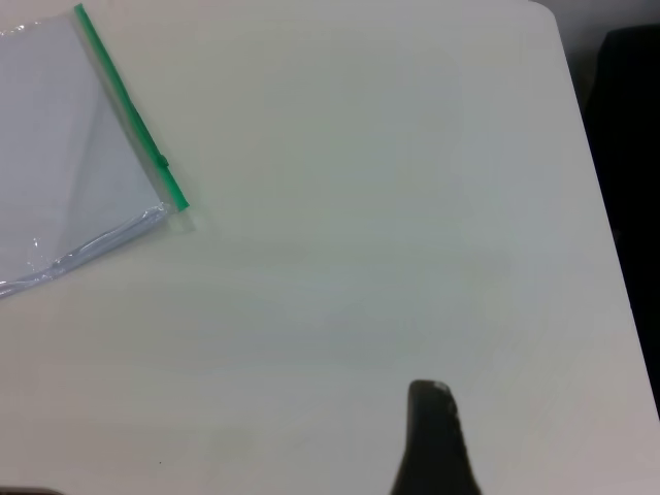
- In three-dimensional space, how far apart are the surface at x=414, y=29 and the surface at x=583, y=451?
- 46.8 cm
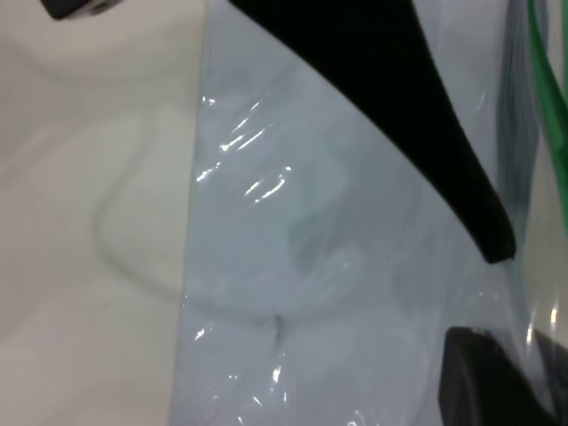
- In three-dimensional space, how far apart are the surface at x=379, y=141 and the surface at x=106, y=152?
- 15.9 cm
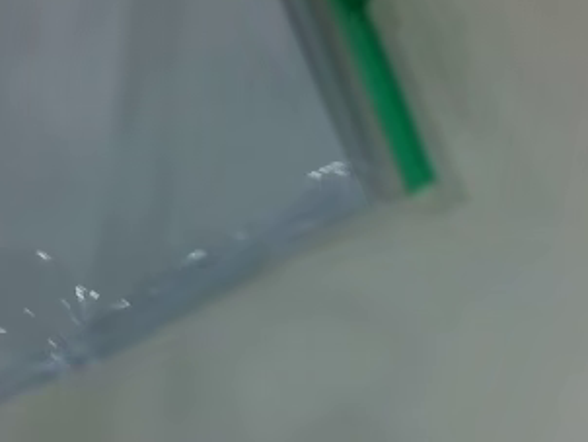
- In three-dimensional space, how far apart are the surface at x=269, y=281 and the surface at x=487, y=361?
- 6.7 cm
